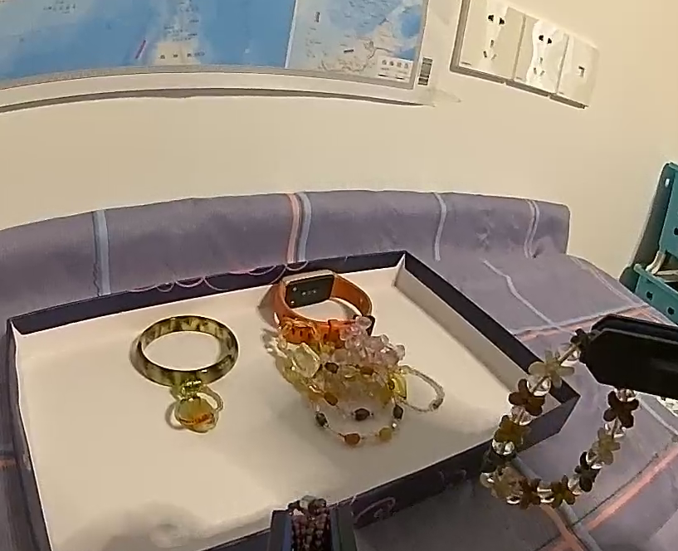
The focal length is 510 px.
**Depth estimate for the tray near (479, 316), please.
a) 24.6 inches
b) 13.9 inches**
b) 13.9 inches

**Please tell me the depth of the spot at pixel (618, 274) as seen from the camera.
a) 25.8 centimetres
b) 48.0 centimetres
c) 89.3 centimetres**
c) 89.3 centimetres

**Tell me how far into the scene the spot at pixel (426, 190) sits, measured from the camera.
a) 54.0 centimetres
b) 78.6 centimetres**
a) 54.0 centimetres

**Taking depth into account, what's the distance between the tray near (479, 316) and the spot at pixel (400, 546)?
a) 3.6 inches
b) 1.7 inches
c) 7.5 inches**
c) 7.5 inches

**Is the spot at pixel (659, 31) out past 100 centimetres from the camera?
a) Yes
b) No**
b) No

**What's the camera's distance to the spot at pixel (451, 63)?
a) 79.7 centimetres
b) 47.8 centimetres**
b) 47.8 centimetres

